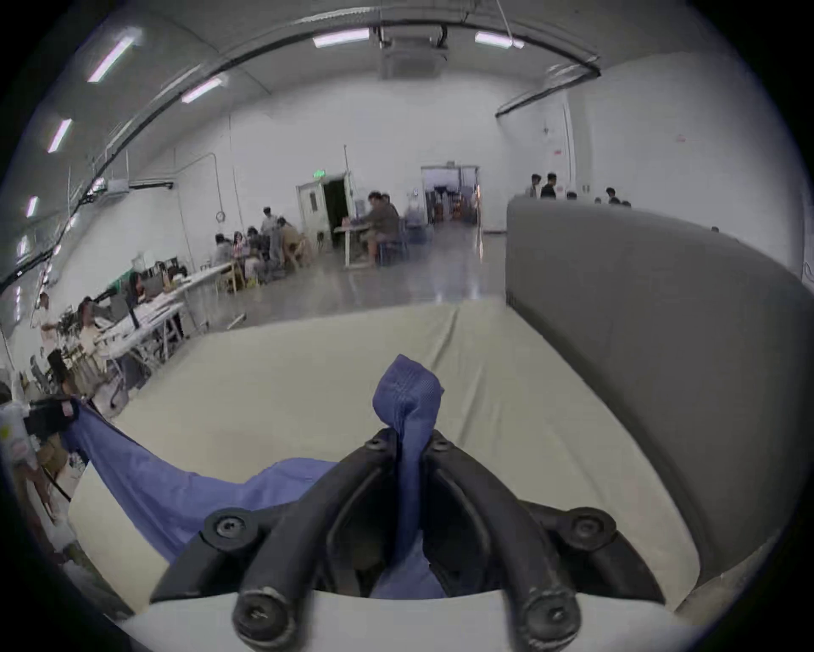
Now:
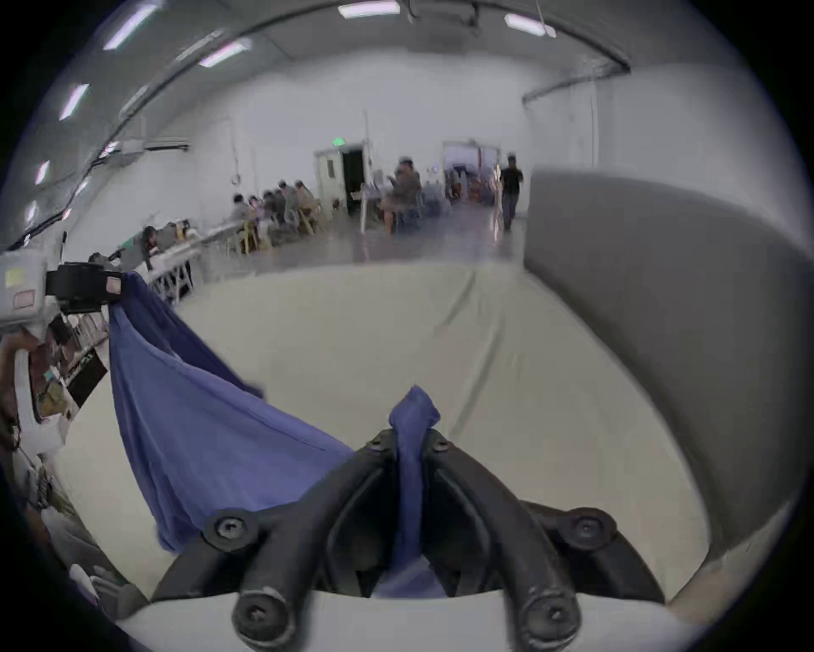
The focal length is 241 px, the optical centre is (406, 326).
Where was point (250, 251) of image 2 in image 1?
[238, 290]
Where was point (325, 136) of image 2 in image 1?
[306, 168]
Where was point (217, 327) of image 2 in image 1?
[207, 390]
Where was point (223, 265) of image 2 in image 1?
[212, 307]
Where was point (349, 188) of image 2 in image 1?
[332, 219]
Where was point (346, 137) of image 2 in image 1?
[326, 169]
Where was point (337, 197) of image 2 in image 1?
[321, 230]
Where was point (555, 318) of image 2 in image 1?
[537, 363]
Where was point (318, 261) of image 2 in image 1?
[305, 299]
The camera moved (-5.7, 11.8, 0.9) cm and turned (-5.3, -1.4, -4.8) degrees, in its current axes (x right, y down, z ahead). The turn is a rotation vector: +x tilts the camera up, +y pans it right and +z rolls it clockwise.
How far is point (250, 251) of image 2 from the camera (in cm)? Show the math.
Match in image 1: (238, 290)
Lens distortion: too large to triangulate
Estimated depth ≈ 412.5 cm
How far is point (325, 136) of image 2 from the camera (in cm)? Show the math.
Match in image 1: (306, 168)
Lens distortion: too large to triangulate
Estimated depth ≈ 493.7 cm
